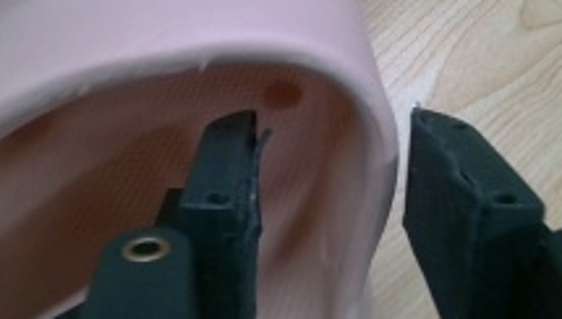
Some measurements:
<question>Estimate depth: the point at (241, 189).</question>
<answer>It's 7.8 centimetres away.</answer>
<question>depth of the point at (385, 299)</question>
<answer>It's roughly 15.1 centimetres from the lens.</answer>
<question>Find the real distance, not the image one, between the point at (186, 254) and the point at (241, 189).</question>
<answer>Approximately 1.3 centimetres.</answer>
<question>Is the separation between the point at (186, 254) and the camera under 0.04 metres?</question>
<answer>No.</answer>
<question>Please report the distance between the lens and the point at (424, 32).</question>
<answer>About 19.1 centimetres.</answer>
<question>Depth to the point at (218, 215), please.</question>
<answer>7.3 centimetres or so.</answer>
